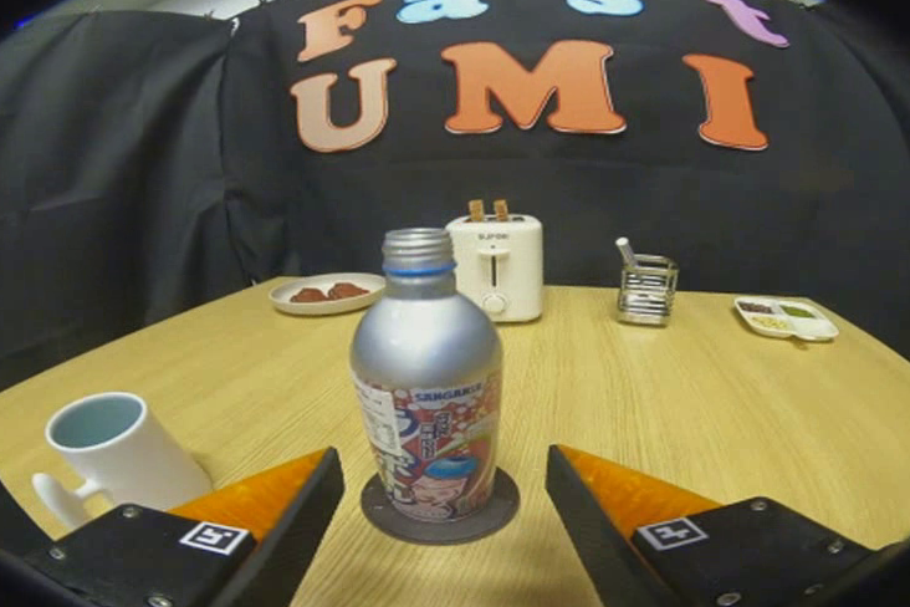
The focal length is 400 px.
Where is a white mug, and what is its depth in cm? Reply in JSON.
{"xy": [131, 463], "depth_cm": 15.5}
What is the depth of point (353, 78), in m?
0.82
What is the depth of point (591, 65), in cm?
63.3
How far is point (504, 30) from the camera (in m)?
0.66
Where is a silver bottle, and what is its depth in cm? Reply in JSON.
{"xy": [424, 351], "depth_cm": 15.7}
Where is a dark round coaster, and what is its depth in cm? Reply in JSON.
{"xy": [418, 531], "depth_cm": 20.2}
